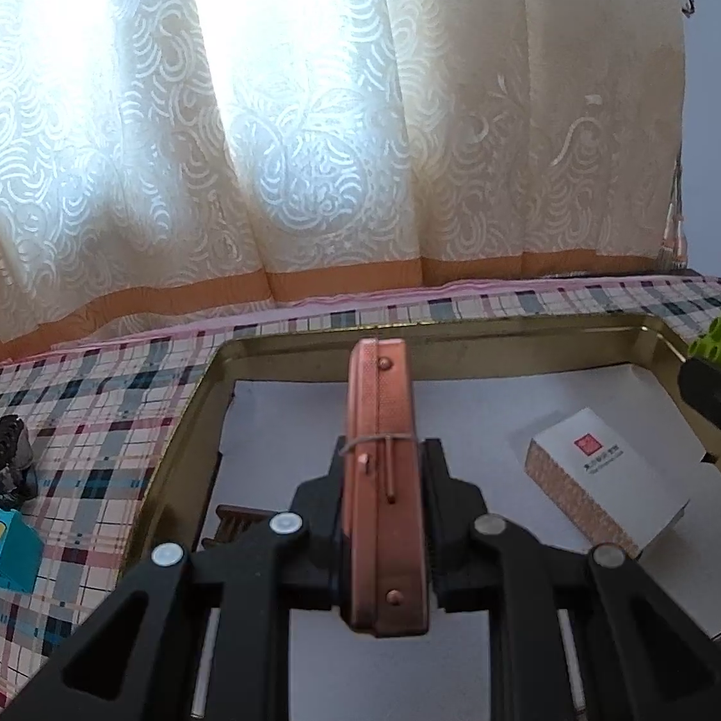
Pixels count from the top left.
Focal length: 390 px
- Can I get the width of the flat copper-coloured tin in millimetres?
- That'd be about 17 mm.
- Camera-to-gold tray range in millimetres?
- I'd say 172 mm.
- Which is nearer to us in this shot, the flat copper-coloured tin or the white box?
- That would be the flat copper-coloured tin.
